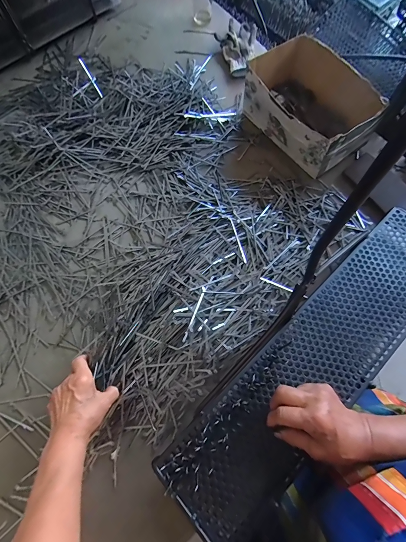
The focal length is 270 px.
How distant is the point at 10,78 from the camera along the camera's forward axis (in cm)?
76.2

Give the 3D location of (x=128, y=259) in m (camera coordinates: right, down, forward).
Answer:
(-0.157, -0.024, 0.570)

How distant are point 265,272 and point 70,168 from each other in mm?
515

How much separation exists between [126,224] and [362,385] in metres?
0.527

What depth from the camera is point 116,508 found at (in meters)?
0.423

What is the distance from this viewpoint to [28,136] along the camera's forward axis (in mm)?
647

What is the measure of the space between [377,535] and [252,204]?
52.4cm

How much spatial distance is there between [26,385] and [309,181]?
0.717 m

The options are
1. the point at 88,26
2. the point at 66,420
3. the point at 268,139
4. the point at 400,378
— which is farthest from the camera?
the point at 400,378

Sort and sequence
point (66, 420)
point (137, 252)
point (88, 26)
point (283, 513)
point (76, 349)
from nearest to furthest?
1. point (66, 420)
2. point (283, 513)
3. point (76, 349)
4. point (137, 252)
5. point (88, 26)

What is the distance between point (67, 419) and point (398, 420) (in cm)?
43.9

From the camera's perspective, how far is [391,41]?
0.677 meters

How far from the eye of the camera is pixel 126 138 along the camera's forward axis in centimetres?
66.8

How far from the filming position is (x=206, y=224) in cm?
59.0

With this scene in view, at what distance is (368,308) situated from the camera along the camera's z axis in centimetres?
43.6

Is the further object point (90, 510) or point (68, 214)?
point (68, 214)

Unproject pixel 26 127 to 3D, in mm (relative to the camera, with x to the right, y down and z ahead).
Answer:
(-431, -349, 657)

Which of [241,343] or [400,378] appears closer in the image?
[241,343]

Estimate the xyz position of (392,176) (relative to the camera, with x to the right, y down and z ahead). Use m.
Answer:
(0.412, -0.206, 0.586)

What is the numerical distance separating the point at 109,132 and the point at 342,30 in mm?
698

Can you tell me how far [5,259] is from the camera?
1.857 ft

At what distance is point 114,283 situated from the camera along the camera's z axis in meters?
0.538

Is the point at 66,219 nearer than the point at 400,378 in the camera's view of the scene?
Yes
